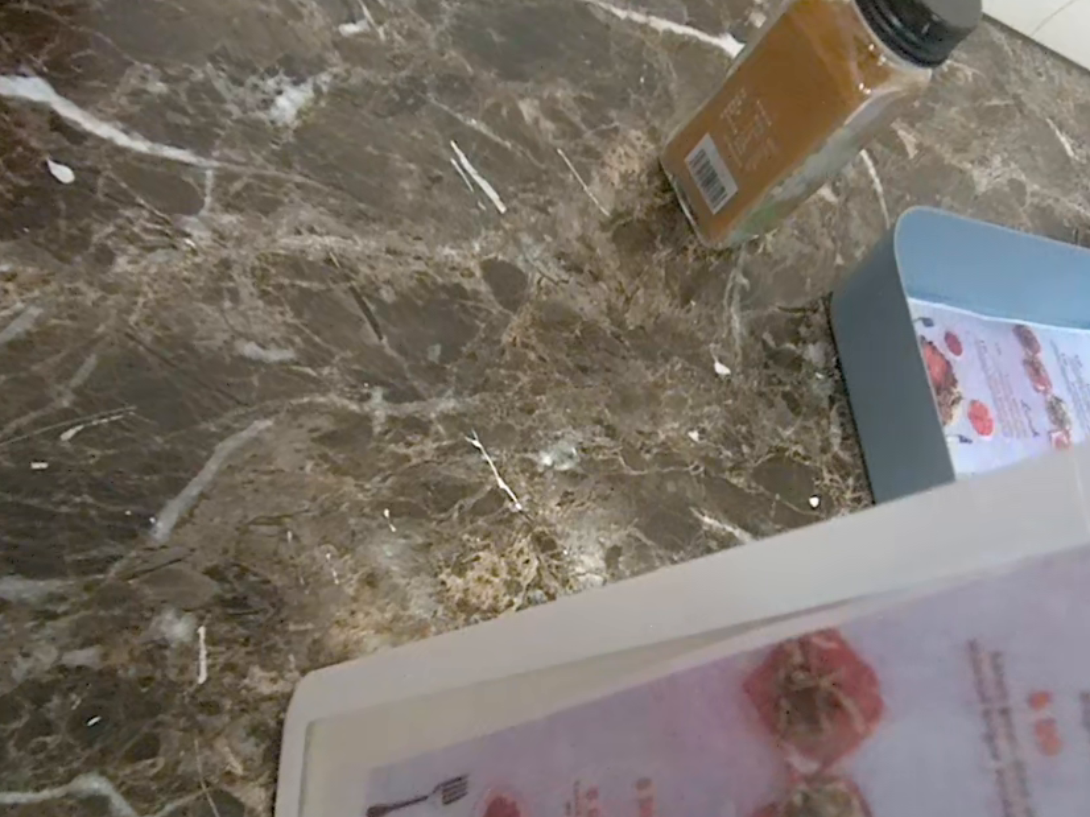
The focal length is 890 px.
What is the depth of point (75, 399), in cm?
20.7
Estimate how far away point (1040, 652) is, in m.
0.089
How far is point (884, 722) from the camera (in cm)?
9.7
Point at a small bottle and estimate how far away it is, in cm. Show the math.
Location: (850, 49)
Edges: (766, 23), (872, 133)
Span in pixels = √((872 − 766)² + (133 − 23)²) = 153 px
Physical span ≈ 4.6 cm
Distance = focal length × physical span ÷ span in pixels = 890 × 4.6 ÷ 153 = 26.8 cm
